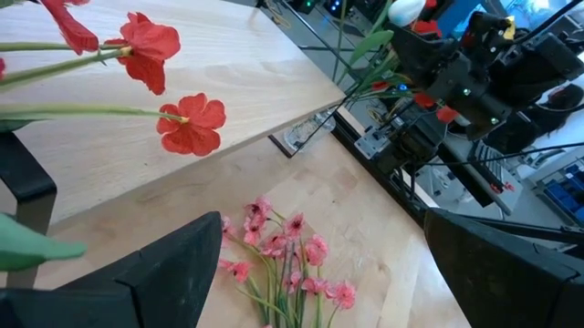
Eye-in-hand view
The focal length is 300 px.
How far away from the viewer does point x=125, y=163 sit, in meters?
0.151 meters
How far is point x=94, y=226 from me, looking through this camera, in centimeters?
26.5 centimeters
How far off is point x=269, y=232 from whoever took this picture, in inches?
15.1 inches
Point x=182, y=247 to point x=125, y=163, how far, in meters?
0.097 meters
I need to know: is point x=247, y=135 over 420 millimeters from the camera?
Nope
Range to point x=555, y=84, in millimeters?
344 millimeters
